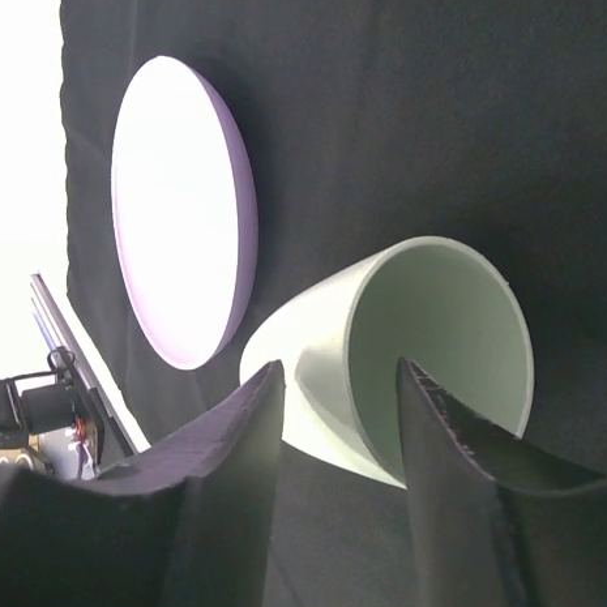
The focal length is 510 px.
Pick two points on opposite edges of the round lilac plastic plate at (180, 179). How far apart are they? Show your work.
Actual span ≈ 18.8 cm
Edges: (177, 61), (192, 368)
Apparent span = sqrt((192 - 177)^2 + (368 - 61)^2) = 307 px
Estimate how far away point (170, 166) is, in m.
0.36
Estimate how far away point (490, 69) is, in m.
0.17
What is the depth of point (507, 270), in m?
0.18
